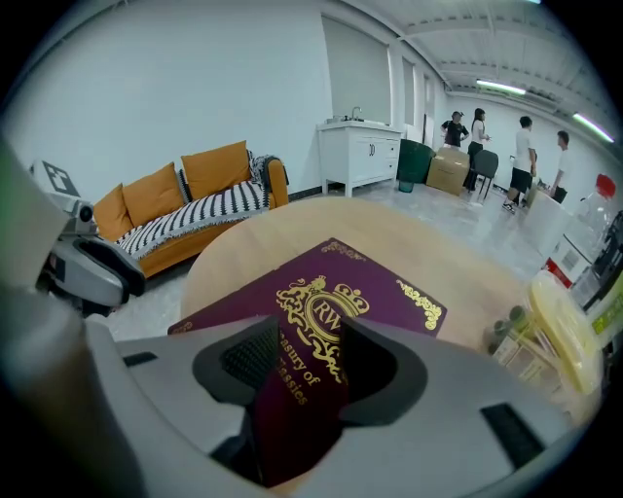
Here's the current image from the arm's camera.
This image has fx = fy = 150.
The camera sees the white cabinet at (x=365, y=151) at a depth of 1.307 metres.
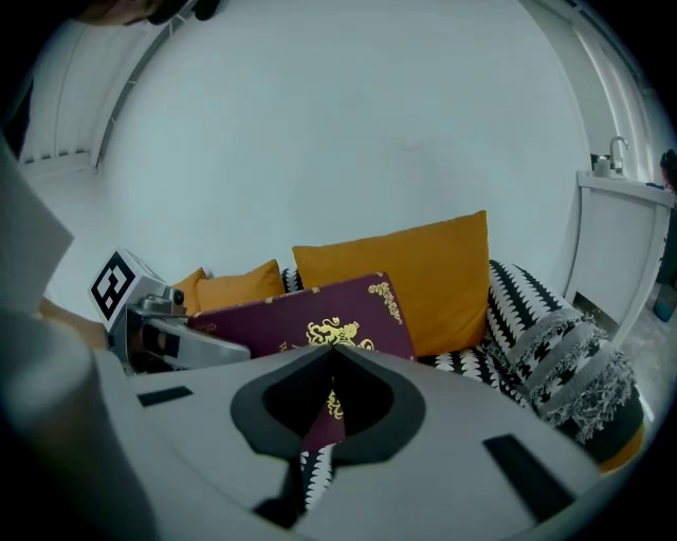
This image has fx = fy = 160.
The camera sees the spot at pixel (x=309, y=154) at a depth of 0.460 metres.
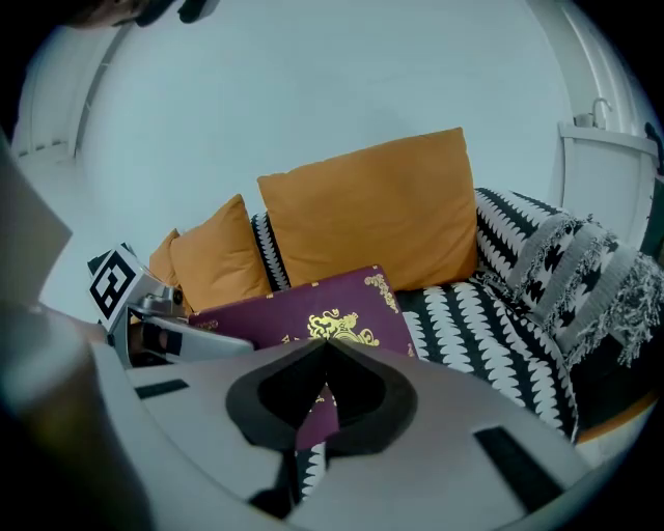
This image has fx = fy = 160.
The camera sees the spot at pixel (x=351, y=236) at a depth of 0.329 metres.
